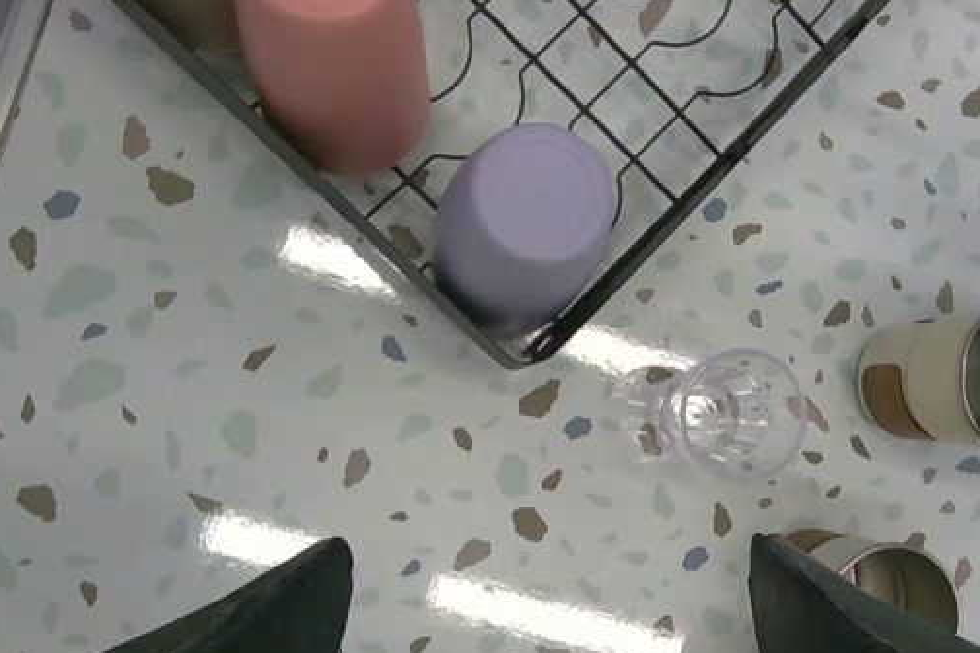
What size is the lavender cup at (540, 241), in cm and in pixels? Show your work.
Actual size ≈ 6.5 cm
Edges: (461, 162), (585, 286)
Apparent size = √((585 - 461)² + (286 - 162)²) = 175 px
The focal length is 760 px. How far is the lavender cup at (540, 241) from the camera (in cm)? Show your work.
Distance from the camera = focal length × actual size / apparent size = 760 × 6.5 / 175 = 28.2 cm
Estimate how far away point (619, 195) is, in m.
0.400
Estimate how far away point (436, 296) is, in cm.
34.0
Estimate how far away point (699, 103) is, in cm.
42.3
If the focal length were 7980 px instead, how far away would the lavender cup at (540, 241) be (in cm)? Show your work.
Distance from the camera = focal length × actual size / apparent size = 7980 × 6.5 / 175 = 296.4 cm
